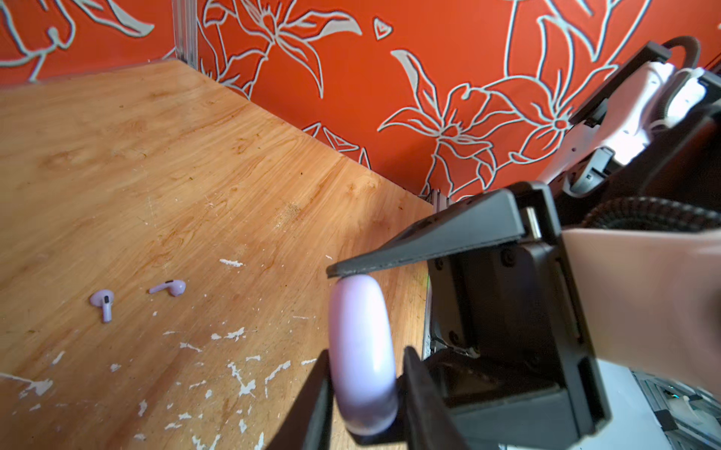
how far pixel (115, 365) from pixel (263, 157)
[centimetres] ~36 cm
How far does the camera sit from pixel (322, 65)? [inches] Roughly 24 in from the viewpoint.
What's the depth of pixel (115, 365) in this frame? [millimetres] Estimated at 234 mm.
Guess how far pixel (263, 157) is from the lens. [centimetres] Roughly 50 cm.
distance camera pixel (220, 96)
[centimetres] 58 cm from the camera.
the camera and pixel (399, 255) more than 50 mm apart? Yes
